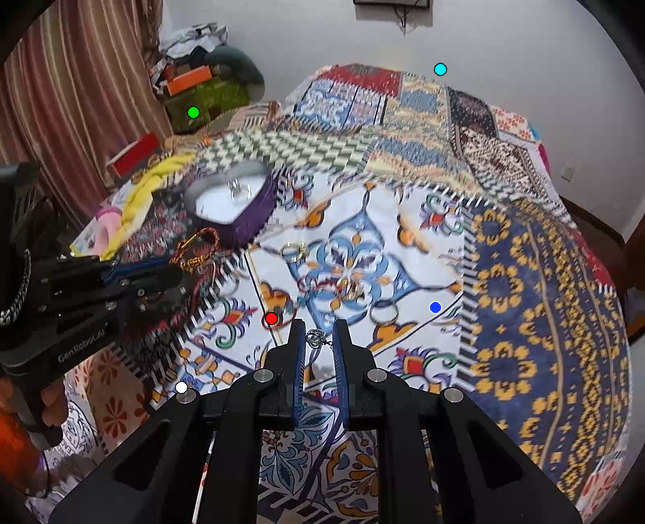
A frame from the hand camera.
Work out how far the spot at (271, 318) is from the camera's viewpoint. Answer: The spot at (271, 318) sits about 18.5 centimetres away.
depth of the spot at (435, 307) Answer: About 16.6 centimetres from the camera.
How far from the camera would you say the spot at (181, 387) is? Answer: I'd say 14.4 centimetres.
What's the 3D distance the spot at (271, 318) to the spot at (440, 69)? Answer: Straight line: 150.2 centimetres.
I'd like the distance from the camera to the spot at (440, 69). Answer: That's 90.3 centimetres.
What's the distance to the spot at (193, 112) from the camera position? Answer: That's 124.9 centimetres.
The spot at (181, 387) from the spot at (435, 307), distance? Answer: About 19.4 centimetres.
